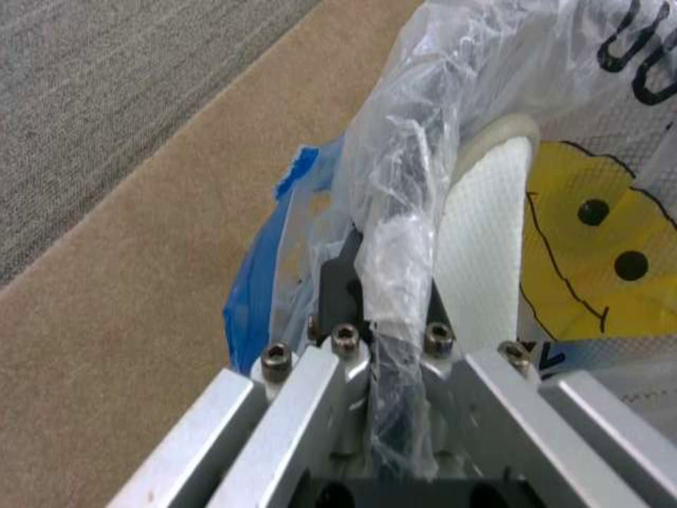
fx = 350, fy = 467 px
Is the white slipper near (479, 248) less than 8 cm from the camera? no
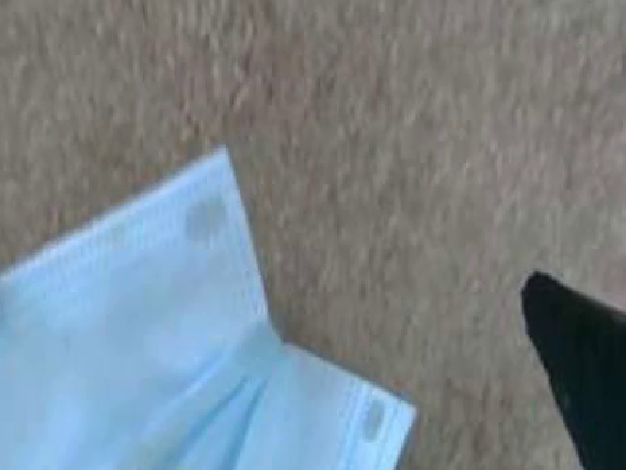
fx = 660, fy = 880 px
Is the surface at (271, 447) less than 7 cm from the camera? no
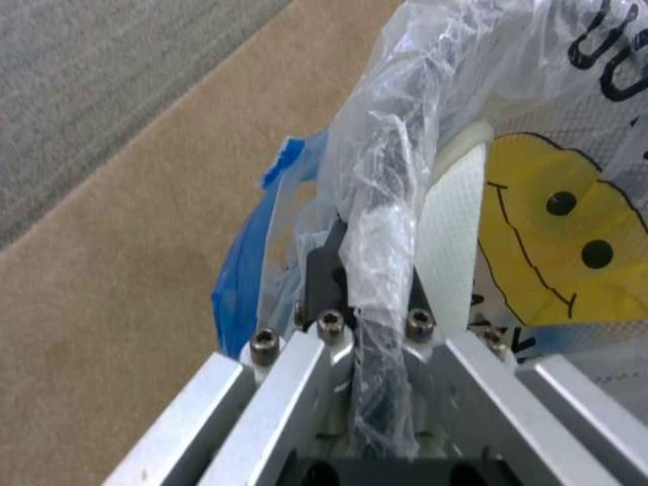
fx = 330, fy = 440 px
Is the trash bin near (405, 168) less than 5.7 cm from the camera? no
